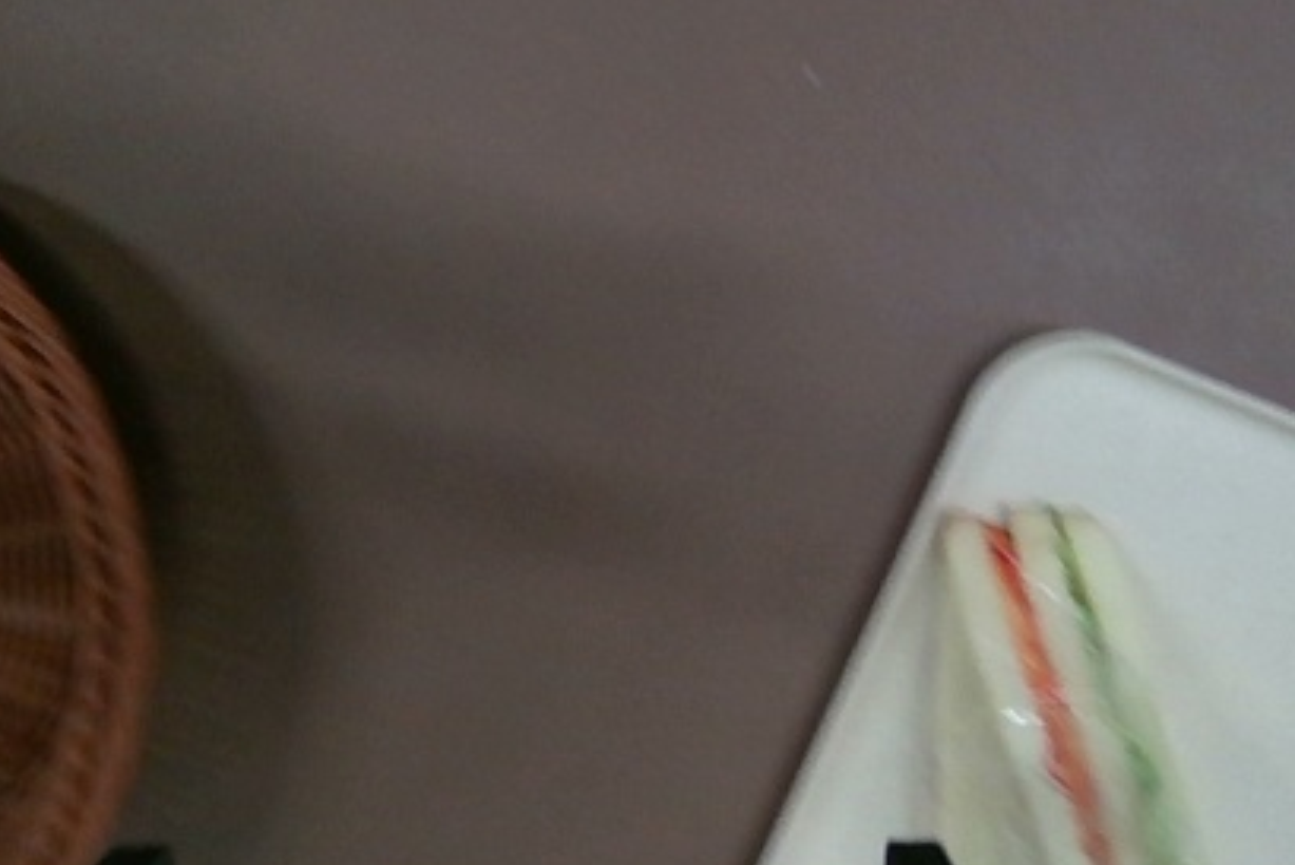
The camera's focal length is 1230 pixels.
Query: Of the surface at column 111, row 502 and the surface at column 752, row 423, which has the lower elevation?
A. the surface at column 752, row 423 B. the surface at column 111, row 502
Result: A
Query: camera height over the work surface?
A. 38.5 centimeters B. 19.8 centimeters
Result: A
